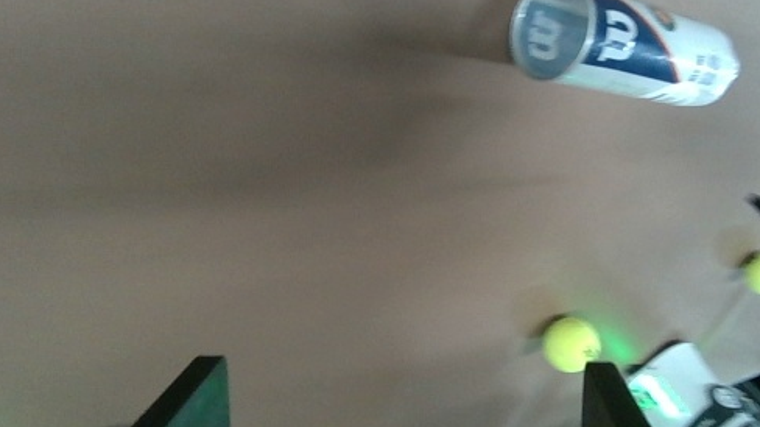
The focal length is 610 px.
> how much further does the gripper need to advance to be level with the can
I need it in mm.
261
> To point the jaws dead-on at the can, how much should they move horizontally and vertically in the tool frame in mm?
103 right, 129 up
